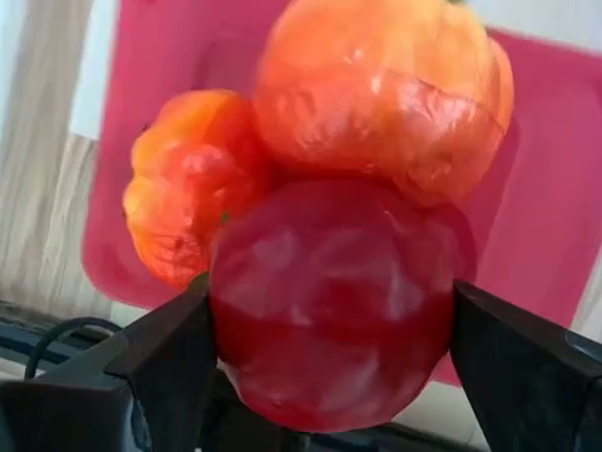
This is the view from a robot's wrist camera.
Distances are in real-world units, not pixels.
### The point at (34, 186) to the point at (107, 353), how far? Round it.
20 cm

### If you stretched a string from the point at (156, 362) straight to the point at (344, 166), how long would it be? Round it.
7 cm

### Which is farther away in this picture, the point at (196, 349) or the point at (34, 186)?
the point at (34, 186)

### If I'm looking through this camera, how far away is the point at (344, 166)? Round it.
11 cm

### How far back from the lens is the point at (107, 353)? Round it.
7 cm

### Of the two, the point at (156, 362) and the point at (271, 335), which one is farther back?
the point at (271, 335)

### depth of the point at (430, 114)
Round it.
11 cm

### I'm wondering how far the point at (430, 114) is from the point at (271, 335). Round it.
7 cm

